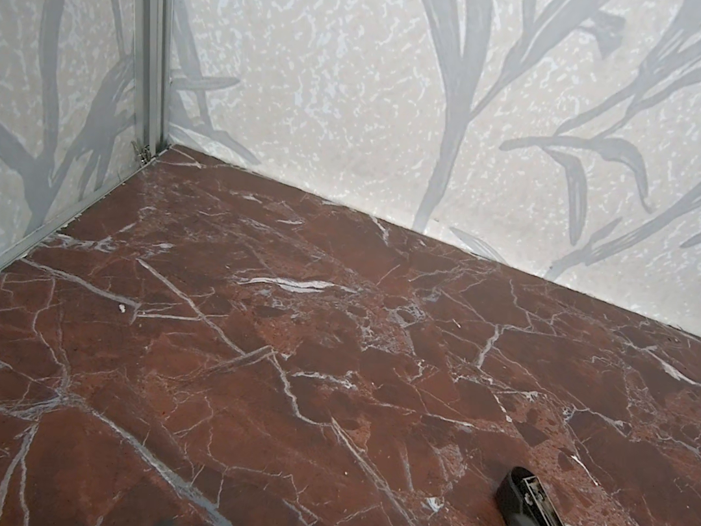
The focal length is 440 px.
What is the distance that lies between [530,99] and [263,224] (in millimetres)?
348

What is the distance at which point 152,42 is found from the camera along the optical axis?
21.41 inches

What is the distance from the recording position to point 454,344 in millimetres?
442

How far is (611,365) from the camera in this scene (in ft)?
1.618

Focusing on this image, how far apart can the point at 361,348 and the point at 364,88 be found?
321 millimetres

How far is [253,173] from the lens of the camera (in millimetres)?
592

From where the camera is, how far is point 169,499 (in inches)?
9.98

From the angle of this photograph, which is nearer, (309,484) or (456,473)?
(309,484)

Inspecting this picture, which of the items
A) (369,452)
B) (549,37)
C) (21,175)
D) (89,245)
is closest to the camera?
(369,452)

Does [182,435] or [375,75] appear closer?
[182,435]

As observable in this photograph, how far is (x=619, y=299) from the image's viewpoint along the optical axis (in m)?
0.645

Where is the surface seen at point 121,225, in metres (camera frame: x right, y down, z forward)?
(-0.227, -0.033, 0.432)

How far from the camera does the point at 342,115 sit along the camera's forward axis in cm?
58.3

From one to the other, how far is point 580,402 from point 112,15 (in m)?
0.625

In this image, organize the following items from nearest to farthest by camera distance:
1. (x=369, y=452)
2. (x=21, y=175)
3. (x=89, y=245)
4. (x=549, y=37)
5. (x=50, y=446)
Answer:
(x=50, y=446), (x=369, y=452), (x=89, y=245), (x=21, y=175), (x=549, y=37)

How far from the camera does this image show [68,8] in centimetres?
43.2

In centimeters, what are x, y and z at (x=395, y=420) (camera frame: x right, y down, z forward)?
(3.6, 12.0, 34.7)

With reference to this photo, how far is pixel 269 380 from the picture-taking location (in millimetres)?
342

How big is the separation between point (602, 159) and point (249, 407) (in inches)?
20.08

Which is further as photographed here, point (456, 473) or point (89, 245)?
point (89, 245)

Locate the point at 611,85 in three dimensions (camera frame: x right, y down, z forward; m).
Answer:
(0.300, -0.189, 0.524)

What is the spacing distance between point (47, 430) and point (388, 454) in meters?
0.228

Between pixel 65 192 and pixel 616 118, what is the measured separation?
25.48 inches
